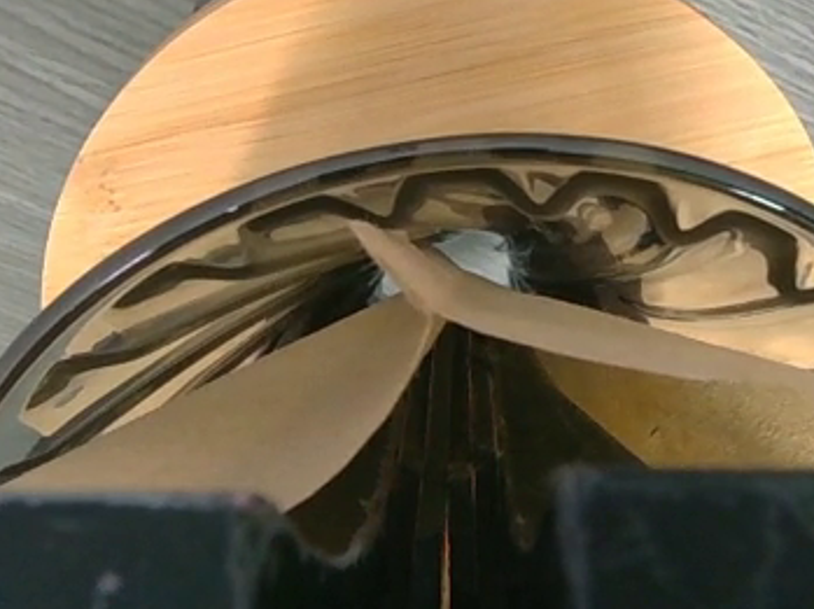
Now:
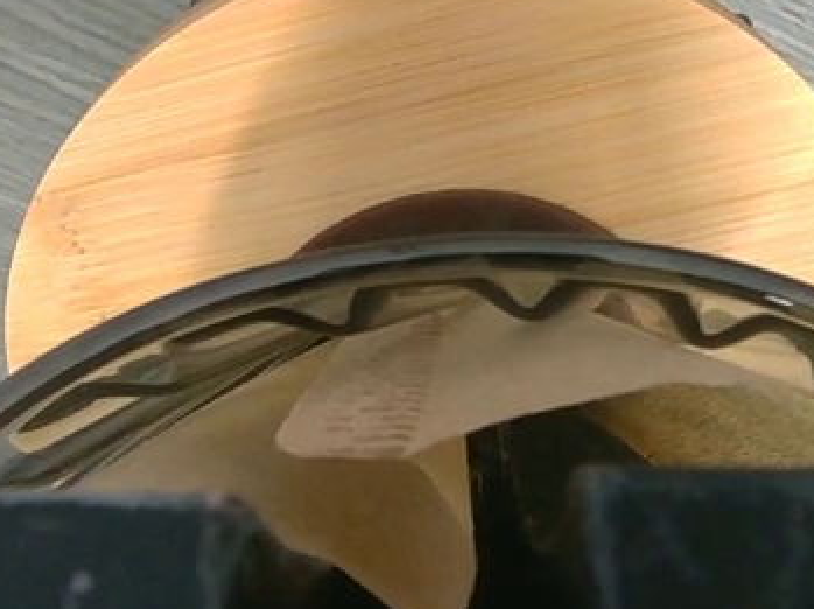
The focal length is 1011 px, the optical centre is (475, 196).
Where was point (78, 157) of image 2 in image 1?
[114, 124]
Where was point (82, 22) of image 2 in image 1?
[88, 28]
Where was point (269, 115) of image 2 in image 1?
[286, 89]
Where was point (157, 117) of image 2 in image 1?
[187, 89]
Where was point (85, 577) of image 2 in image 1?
on the gripper
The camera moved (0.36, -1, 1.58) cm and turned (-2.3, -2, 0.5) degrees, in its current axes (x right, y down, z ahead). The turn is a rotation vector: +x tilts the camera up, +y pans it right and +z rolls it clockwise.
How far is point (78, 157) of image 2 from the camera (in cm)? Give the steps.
Same point in image 1: (114, 124)
Lens distortion: small
Without the rotation = (114, 124) rotated by (2.3, 2, -0.5) degrees = (151, 87)
Shift in x = 151 − 78 = 73 px
Pixels from centre = 151 − 475 = -324 px
Depth = (focal length × move right − pixels from centre × move ahead) ÷ shift = (1011 × 0.36 − (-324) × 1.58) ÷ 73 = (363.96 − (-511.92)) ÷ 73 = 875.88 ÷ 73 = 12.0 cm
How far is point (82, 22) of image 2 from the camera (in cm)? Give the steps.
Same point in image 1: (88, 28)
Lens distortion: small
Without the rotation = (88, 28) rotated by (2.3, 2, -0.5) degrees = (124, -8)
Shift in x = 124 − 82 = 42 px
Pixels from centre = 124 − 475 = -351 px
Depth = (focal length × move right − pixels from centre × move ahead) ÷ shift = (1011 × 0.36 − (-351) × 1.58) ÷ 42 = (363.96 − (-554.58)) ÷ 42 = 918.54 ÷ 42 = 21.9 cm
